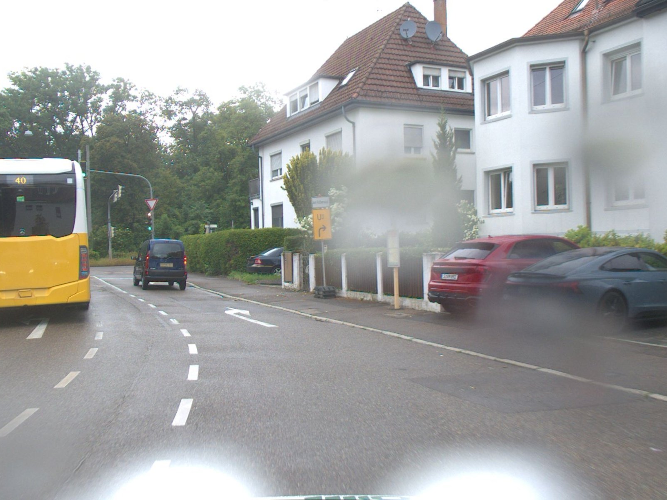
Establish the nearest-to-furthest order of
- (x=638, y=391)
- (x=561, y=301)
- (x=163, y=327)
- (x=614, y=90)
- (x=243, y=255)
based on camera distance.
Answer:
(x=638, y=391)
(x=561, y=301)
(x=163, y=327)
(x=614, y=90)
(x=243, y=255)

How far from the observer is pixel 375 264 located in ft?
60.3

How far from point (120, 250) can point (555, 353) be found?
60.2 meters

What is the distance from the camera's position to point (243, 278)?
29.5 m

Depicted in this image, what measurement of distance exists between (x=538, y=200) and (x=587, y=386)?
15064mm

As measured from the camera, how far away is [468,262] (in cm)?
1348

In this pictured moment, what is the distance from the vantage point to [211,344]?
11041 millimetres

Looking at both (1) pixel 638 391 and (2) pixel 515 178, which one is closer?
(1) pixel 638 391

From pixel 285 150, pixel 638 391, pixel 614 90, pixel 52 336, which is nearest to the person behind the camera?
pixel 638 391

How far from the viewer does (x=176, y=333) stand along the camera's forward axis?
480 inches

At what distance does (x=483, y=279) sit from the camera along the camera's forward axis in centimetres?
1322

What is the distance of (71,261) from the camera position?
14.0m

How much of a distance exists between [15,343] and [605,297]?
9.99m

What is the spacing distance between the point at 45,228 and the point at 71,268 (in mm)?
943

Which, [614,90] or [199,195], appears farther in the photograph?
[199,195]

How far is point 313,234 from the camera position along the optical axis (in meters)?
23.4

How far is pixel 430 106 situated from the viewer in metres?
31.8

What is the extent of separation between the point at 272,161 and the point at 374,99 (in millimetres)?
10987

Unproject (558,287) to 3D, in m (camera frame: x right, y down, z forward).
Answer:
(3.72, 0.59, 11.21)

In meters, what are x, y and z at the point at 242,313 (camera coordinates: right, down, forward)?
(-2.21, 1.48, 16.39)

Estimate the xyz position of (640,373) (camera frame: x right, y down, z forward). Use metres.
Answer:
(3.73, 1.43, 8.25)

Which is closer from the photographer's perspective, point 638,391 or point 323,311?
point 638,391

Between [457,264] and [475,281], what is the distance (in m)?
0.62
